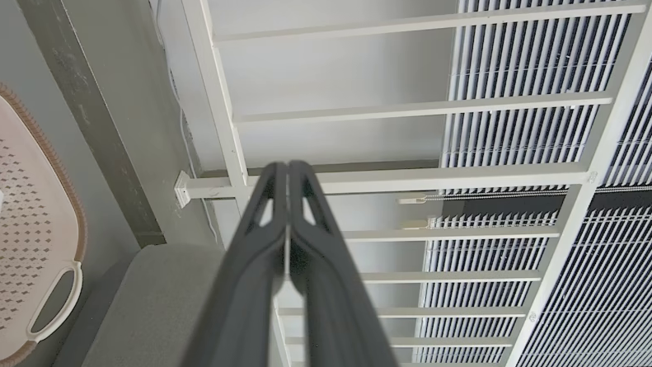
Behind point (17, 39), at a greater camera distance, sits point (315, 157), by 667 mm.
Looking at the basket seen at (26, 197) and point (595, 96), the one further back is point (595, 96).
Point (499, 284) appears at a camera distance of 1346 mm.
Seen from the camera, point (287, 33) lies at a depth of 766 mm.
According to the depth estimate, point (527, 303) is 1303 mm from the camera.
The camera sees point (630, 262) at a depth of 1322 mm.
